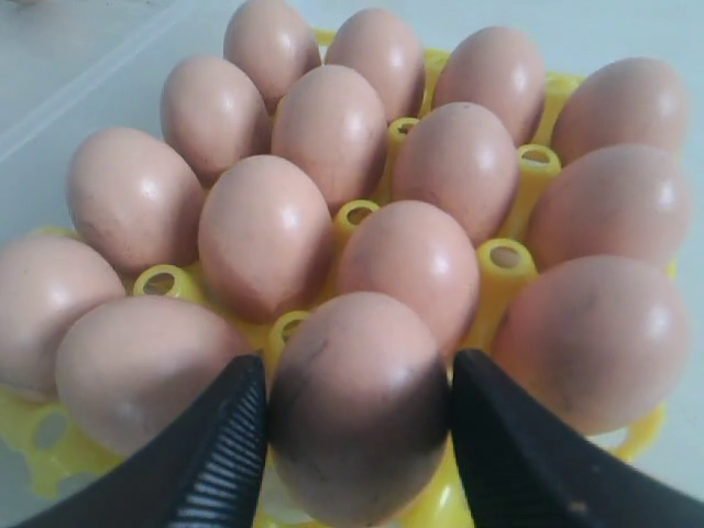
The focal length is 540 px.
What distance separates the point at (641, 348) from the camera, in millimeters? Roughly 122 millimeters
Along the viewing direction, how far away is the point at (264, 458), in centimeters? Roughly 11.4 centimeters
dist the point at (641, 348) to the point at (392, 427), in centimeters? Roughly 6.1 centimeters
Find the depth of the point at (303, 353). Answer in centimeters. Roughly 11.0 centimeters
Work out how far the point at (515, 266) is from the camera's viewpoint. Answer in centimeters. Roughly 16.5 centimeters
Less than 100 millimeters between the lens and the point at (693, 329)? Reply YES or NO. NO
